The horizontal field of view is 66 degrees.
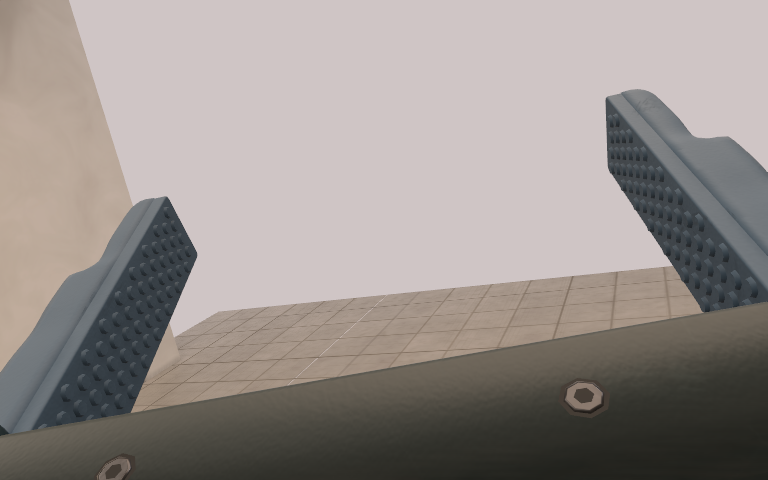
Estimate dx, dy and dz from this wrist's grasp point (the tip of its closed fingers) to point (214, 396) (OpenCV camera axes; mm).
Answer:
(-1035, 970, 3474)

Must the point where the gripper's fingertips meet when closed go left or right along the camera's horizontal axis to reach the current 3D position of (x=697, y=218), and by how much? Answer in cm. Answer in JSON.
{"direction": "right", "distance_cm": 5.1}

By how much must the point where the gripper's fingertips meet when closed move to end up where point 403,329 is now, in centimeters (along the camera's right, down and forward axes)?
(13.2, 62.1, 387.1)

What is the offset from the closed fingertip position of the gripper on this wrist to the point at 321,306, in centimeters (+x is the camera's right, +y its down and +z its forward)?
(-53.2, 58.0, 489.8)

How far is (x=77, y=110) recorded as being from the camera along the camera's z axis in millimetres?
3972

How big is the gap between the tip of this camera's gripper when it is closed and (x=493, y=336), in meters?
3.50

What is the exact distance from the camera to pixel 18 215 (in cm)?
351.3

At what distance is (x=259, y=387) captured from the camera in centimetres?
360.2

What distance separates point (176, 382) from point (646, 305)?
3.05m

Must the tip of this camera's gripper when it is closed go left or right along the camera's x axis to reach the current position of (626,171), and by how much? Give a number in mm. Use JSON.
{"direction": "right", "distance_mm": 54}

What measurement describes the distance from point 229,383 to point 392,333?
110.0 cm

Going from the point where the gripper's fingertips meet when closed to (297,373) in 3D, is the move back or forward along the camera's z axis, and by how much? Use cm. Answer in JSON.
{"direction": "forward", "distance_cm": 353.1}

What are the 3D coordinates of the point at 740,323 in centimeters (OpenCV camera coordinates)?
(3.6, 0.9, 6.1)

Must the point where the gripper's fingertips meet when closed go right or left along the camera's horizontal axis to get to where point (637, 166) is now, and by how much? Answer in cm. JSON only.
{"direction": "right", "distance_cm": 5.3}

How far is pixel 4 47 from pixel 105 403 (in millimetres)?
4281

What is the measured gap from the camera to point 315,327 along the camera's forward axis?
4515 millimetres

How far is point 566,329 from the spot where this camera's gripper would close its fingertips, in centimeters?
345.0

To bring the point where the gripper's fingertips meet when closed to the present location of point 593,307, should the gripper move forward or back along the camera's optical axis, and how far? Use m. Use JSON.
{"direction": "forward", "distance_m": 3.477}

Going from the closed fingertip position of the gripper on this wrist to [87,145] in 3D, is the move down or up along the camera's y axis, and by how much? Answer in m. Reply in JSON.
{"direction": "up", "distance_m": 0.623}

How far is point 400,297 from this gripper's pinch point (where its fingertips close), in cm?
465.0
